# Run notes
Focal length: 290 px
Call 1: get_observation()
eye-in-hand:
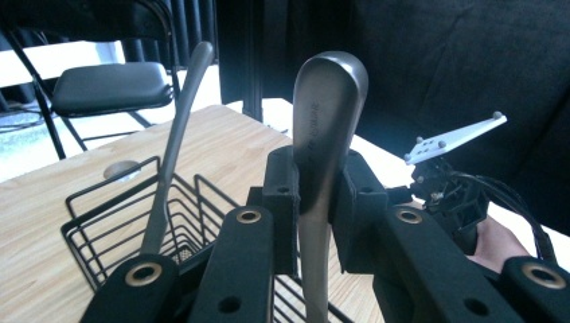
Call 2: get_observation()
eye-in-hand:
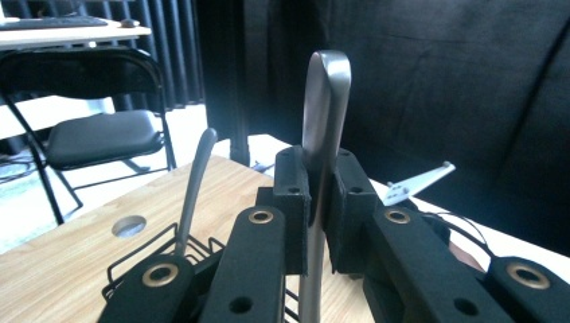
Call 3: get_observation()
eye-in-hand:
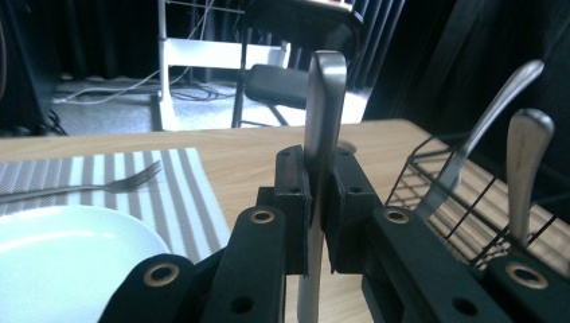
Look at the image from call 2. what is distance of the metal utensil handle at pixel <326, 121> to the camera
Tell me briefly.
Looks like 8.1 cm.
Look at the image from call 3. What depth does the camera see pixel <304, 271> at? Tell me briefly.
Around 8.3 cm.
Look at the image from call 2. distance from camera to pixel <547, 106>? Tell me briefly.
Depth: 86.4 cm.
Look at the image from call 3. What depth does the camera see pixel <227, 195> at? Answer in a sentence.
That's 36.3 cm.
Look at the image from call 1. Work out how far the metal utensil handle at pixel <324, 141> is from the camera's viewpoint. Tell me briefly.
Looks like 8.4 cm.
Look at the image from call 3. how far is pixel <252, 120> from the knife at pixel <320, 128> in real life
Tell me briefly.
About 171.7 cm.
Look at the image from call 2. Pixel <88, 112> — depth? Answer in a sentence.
It's about 167.7 cm away.
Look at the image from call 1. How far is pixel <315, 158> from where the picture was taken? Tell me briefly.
Maybe 8.8 cm.
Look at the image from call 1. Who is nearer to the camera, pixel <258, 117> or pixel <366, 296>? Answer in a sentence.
Pixel <366, 296> is nearer.
